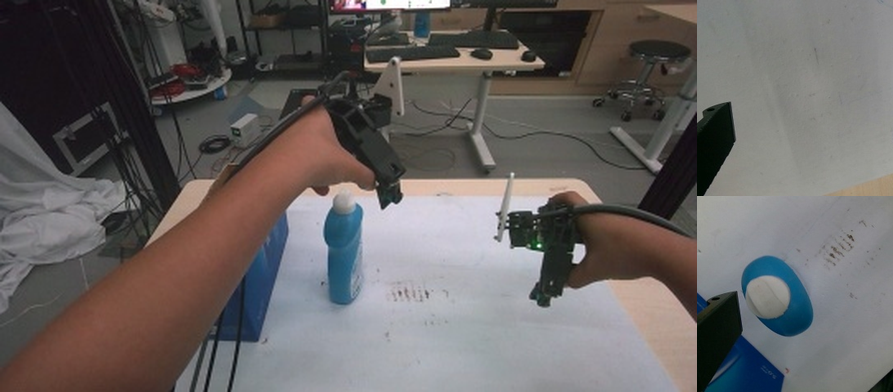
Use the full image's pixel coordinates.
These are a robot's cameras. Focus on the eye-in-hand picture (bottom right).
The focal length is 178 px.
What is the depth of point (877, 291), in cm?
32.7
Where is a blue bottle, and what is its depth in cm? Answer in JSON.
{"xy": [777, 301], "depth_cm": 12.7}
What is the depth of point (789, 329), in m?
0.17
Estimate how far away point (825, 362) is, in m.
0.34
